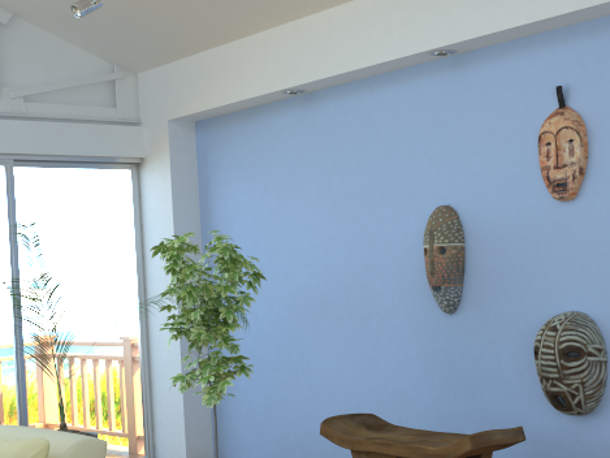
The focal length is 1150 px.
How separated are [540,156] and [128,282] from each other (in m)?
3.39

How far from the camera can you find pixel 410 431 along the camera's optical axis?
5.15 meters

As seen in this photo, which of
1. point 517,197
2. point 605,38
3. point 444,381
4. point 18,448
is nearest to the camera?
point 18,448

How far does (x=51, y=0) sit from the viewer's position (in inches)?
272

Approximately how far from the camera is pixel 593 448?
16.3ft

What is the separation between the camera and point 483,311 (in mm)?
5489

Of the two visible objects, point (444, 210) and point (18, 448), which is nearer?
point (18, 448)

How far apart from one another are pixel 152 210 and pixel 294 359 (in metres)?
1.54

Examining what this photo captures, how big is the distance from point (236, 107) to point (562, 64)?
2.46 metres

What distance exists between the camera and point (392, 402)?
603cm

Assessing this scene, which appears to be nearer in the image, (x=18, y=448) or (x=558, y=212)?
(x=18, y=448)

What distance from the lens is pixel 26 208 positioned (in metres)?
7.25

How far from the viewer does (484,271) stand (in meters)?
5.48

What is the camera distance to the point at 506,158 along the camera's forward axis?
5357 mm

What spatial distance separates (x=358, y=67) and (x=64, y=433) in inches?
103

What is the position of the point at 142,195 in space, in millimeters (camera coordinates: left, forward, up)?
(1057, 7671, 214)

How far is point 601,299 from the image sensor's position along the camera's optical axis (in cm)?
492

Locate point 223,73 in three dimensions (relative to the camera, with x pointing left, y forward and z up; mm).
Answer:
(476, 6885, 911)

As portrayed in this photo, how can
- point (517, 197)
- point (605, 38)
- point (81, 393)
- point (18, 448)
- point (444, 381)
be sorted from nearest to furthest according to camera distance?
point (18, 448)
point (605, 38)
point (517, 197)
point (444, 381)
point (81, 393)

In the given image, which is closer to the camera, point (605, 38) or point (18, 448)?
point (18, 448)

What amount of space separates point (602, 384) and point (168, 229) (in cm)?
338

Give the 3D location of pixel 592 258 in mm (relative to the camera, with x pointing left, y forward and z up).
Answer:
(-1254, 4955, -126)

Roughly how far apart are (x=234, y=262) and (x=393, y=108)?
3.88ft
